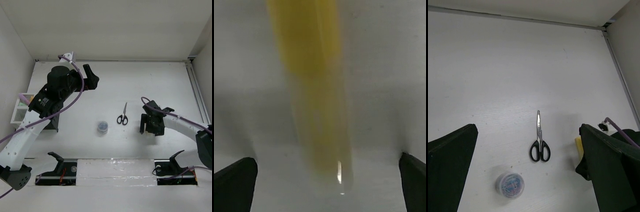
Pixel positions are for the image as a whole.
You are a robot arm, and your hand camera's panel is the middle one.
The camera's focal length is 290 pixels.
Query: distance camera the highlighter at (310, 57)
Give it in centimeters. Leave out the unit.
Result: 12
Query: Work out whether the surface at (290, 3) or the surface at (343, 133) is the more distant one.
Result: surface at (343, 133)
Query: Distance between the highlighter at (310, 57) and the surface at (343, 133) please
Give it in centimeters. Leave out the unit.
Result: 4
